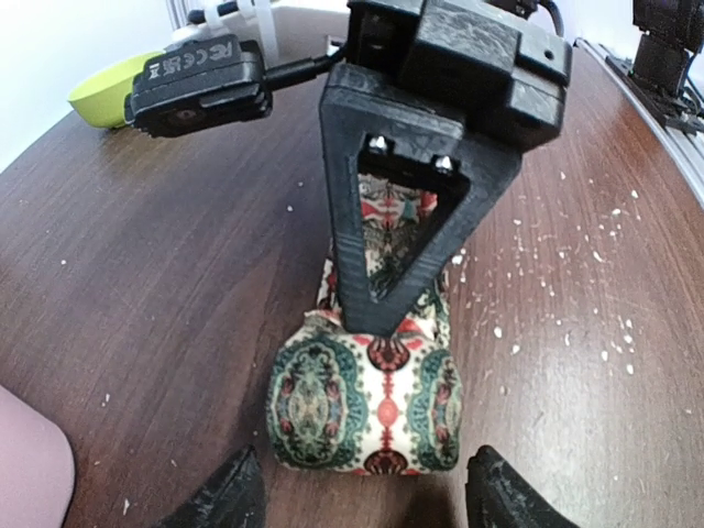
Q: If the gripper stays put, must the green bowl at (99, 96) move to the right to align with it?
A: yes
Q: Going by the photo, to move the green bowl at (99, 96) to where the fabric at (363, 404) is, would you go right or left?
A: right
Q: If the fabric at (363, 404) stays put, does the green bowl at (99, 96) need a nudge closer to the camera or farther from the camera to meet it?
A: closer
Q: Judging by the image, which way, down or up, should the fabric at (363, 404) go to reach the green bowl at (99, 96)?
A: up
